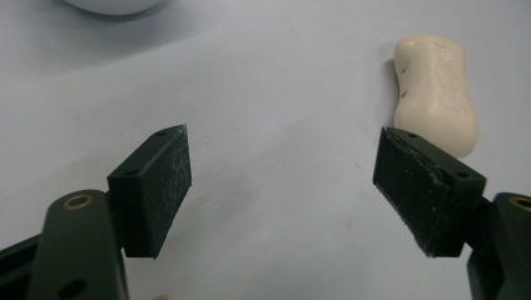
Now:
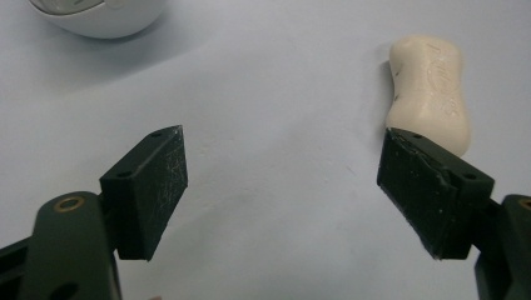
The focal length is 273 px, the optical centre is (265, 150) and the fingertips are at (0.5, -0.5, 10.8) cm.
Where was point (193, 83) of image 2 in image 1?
[196, 70]
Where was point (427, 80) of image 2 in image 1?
[436, 77]
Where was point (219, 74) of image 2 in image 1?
[223, 63]
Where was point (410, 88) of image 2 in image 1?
[419, 85]
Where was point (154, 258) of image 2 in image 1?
[160, 256]
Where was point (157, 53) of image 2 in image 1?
[158, 36]
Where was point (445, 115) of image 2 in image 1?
[455, 112]
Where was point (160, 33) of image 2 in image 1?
[164, 15]
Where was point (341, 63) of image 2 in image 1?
[345, 59]
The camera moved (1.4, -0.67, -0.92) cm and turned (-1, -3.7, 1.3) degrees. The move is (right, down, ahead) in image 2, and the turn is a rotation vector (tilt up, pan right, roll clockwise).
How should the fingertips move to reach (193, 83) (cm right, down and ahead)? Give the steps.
In image 1: (196, 70)
Lens distortion: small
Corrected for the turn = (196, 70) rotated by (1, 3.7, -1.3) degrees = (212, 67)
Disparity in x = 212 - 193 = 19 px
Pixels from centre = 212 - 265 = -53 px
Depth = (focal length * move right - pixels from centre * move ahead) / disparity = (273 * 1.4 - (-53) * (-0.92)) / 19 = (382.2 - 48.76) / 19 = 333.44 / 19 = 17.5 cm
Right of the camera = (x - centre x) * depth / focal length = (193 - 265) * 17.5 / 273 = -4.6 cm
Down from the camera = (y - centre y) * depth / focal length = (83 - 150) * 17.5 / 273 = -4.3 cm
Offset = (right, down, depth) - fingertips = (-4.6, -4.3, 17.5) - (0.5, -0.5, 10.8) = (-5.1, -3.8, 6.7) cm
Between the fingers? no
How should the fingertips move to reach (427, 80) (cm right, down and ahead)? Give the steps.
In image 1: (436, 77)
Lens distortion: small
Corrected for the turn = (436, 77) rotated by (1, 3.7, -1.3) degrees = (461, 64)
Disparity in x = 461 - 427 = 34 px
Pixels from centre = 461 - 265 = 196 px
Depth = (focal length * move right - pixels from centre * move ahead) / disparity = (273 * 1.4 - 196 * (-0.92)) / 34 = (382.2 - (-180.32)) / 34 = 562.52 / 34 = 16.5 cm
Right of the camera = (x - centre x) * depth / focal length = (427 - 265) * 16.5 / 273 = 9.8 cm
Down from the camera = (y - centre y) * depth / focal length = (80 - 150) * 16.5 / 273 = -4.2 cm
Offset = (right, down, depth) - fingertips = (9.8, -4.2, 16.5) - (0.5, -0.5, 10.8) = (9.3, -3.7, 5.7) cm
Between the fingers? no
